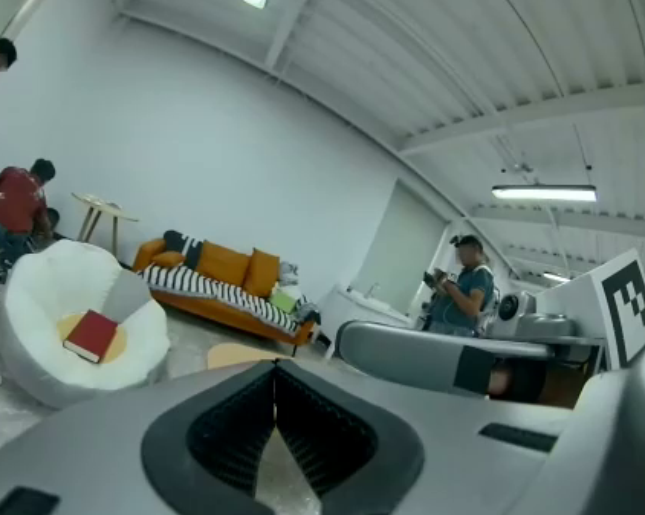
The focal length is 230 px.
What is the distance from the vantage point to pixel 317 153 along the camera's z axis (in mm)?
2630

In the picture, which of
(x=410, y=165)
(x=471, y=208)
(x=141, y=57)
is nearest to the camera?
(x=141, y=57)

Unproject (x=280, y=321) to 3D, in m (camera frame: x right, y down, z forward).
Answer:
(-0.374, 0.596, 2.066)

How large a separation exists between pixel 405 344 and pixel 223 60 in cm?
312.8

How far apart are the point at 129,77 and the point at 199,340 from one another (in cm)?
286.8

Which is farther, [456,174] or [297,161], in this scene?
[456,174]

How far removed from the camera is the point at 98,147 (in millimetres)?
1555

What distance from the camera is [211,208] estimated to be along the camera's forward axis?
87.99 inches

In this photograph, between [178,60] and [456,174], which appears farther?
[456,174]

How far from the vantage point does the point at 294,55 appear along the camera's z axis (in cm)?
198.5

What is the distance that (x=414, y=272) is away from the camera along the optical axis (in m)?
3.769

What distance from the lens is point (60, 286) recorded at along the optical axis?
2.243 feet

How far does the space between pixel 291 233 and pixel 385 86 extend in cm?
192.3

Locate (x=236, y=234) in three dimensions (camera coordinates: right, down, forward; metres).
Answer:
(-0.940, -0.250, 2.397)

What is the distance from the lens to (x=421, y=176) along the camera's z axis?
11.120 feet

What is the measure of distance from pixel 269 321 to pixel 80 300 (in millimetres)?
1479

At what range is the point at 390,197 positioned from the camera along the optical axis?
3205mm

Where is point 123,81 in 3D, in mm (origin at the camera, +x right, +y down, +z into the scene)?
(-2047, -1922, 1502)

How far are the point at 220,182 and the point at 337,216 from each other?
144.6cm

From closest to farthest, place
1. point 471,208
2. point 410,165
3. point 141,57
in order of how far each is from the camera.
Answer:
point 141,57, point 410,165, point 471,208

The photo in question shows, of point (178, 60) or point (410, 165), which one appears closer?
point (178, 60)

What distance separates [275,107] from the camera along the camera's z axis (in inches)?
91.33

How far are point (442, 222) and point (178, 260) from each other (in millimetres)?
4012
